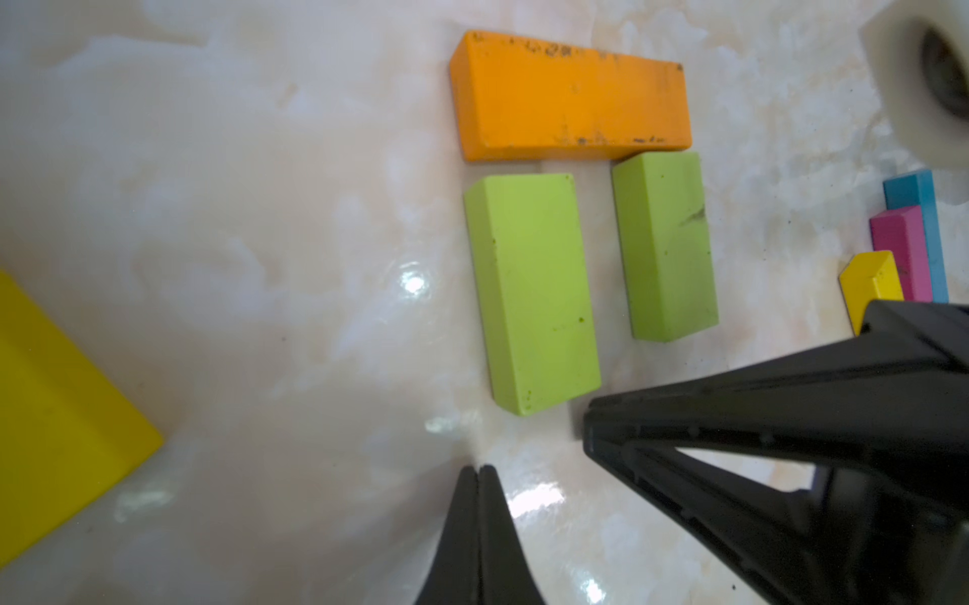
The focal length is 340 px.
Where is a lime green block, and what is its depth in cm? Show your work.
Pixel: (523, 208)
Edge pixels: (516, 175), (550, 406)
Size in pixels = sqrt((550 - 516)^2 + (406 - 175)^2) = 233 px
Physical size: about 5.9 cm
Distance from the camera = focal length * physical size / size in pixels = 340 * 5.9 / 233 = 8.6 cm
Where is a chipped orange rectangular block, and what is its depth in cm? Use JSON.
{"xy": [546, 99], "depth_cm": 9.6}
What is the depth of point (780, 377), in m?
0.082
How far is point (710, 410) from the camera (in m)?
0.082
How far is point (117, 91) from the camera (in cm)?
6.8
